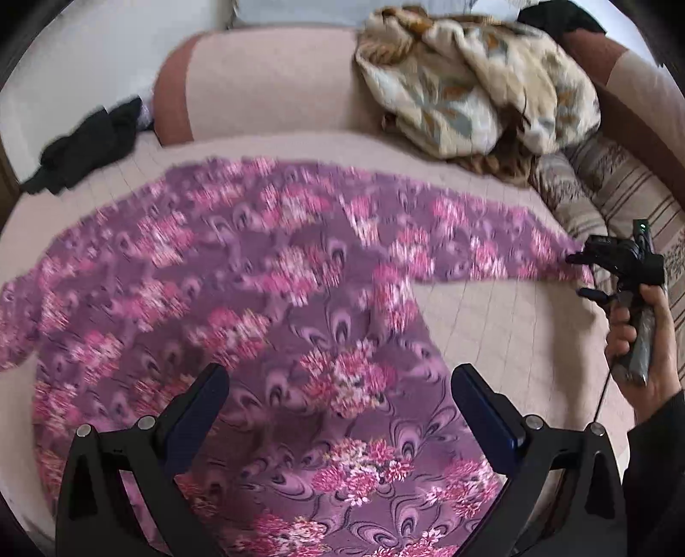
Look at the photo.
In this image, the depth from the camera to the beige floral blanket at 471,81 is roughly 0.29 metres.
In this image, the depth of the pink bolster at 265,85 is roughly 0.35 metres.
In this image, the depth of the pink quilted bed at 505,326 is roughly 0.25 metres.
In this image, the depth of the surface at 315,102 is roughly 0.39 metres.
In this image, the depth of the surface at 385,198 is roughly 0.29 metres.
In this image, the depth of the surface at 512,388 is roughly 0.21 metres.
